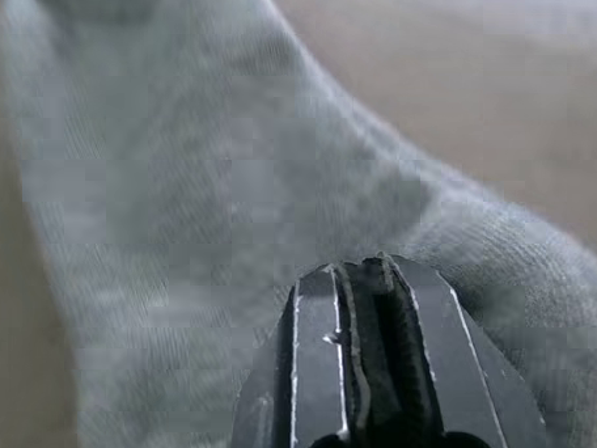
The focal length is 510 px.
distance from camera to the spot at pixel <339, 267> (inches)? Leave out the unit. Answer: 3
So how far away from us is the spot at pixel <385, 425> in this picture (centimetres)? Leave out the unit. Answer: 6
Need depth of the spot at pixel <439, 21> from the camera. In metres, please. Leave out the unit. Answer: 0.16
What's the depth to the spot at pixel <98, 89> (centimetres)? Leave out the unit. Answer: 14
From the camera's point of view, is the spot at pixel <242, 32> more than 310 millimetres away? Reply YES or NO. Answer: NO
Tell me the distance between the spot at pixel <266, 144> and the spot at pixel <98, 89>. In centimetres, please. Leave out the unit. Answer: 5
